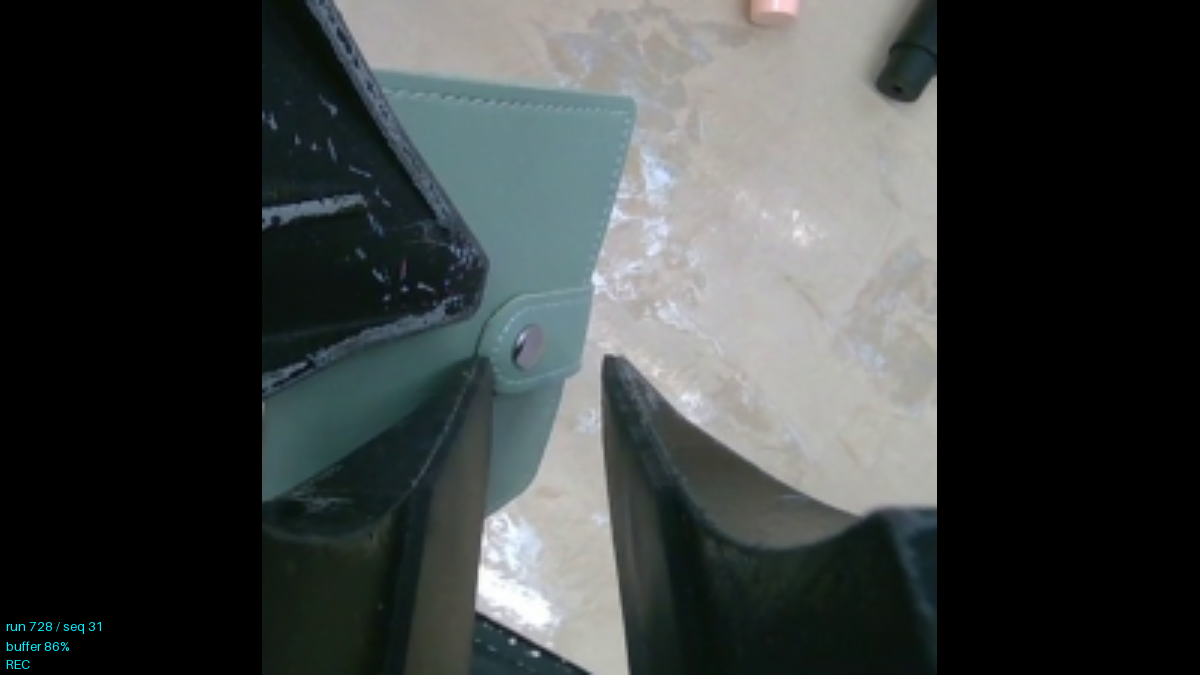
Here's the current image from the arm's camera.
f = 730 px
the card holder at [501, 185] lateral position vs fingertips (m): left: 0.008
